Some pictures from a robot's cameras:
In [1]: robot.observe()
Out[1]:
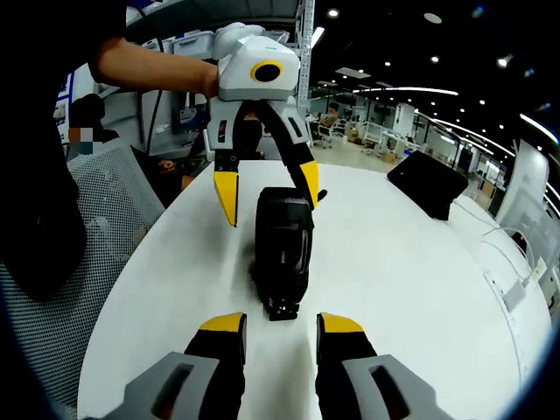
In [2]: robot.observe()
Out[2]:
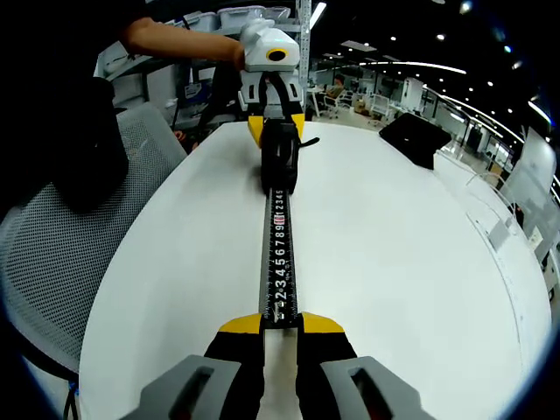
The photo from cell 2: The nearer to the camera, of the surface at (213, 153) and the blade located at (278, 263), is the blade located at (278, 263).
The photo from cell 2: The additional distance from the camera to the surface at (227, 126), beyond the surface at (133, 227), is 0.32 m.
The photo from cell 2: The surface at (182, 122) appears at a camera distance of 0.97 m.
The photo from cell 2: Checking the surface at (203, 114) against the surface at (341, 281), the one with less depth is the surface at (341, 281).
